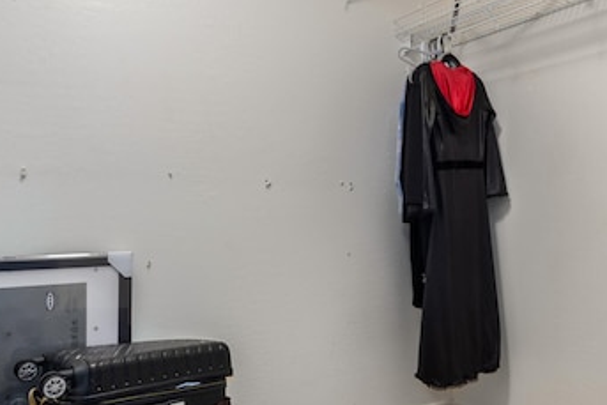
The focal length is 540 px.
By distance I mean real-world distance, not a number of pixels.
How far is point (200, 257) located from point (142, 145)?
0.44 metres

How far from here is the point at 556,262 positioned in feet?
7.14

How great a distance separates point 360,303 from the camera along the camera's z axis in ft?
7.58

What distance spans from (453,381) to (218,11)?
169cm

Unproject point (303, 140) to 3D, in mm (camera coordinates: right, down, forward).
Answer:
(-1, -252, 2185)

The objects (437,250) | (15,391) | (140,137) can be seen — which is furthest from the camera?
(437,250)

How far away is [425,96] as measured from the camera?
2.21m

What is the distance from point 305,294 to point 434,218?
61 cm

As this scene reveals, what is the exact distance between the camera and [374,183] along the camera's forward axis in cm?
238

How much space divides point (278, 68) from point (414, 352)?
141cm

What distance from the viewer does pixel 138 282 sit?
181cm

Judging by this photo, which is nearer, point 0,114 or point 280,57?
point 0,114

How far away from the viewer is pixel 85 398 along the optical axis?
4.59 feet

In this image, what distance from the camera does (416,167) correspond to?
219 cm

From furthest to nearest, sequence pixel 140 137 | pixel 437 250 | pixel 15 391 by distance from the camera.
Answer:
pixel 437 250 > pixel 140 137 > pixel 15 391

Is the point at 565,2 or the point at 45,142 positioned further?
the point at 565,2

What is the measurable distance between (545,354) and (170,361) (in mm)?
1544

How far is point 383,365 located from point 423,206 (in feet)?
2.46

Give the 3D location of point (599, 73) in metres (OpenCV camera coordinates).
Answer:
(1.12, -0.49, 2.04)

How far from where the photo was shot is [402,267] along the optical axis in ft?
8.01

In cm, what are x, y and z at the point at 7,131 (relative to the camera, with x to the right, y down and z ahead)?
(-90, -21, 162)

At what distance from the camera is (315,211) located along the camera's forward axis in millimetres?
2207

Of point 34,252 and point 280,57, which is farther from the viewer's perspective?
point 280,57
